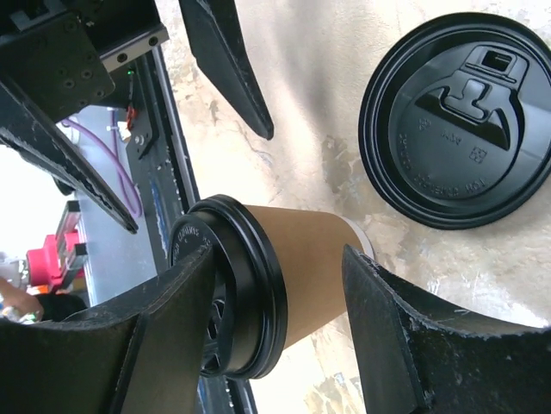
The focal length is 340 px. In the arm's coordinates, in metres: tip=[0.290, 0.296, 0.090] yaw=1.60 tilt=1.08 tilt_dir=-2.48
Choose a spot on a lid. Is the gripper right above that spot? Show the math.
Lid: at (456, 112)
Going straight down, the gripper lands at: (279, 253)
Offset right in the picture ≈ 0.046 m
Offset up in the picture ≈ 0.064 m
Picture right, in the arm's axes = (cos(yaw), sin(yaw)) = (cos(1.60), sin(1.60)) = (-0.029, 1.000)
Picture up, in the arm's axes = (-sin(yaw), cos(yaw)) = (-1.000, -0.029)
Move = offset right × picture right + offset up × picture up = 0.046 × (-0.029, 1.000) + 0.064 × (-1.000, -0.029) = (-0.065, 0.044) m
Goal = tip + move = (0.290, 0.296) + (-0.065, 0.044) = (0.225, 0.340) m
Distance to move = √((-0.065)² + 0.044²) = 0.078 m
Lined up (within 0.02 m)? 0.078 ≥ 0.02, so no
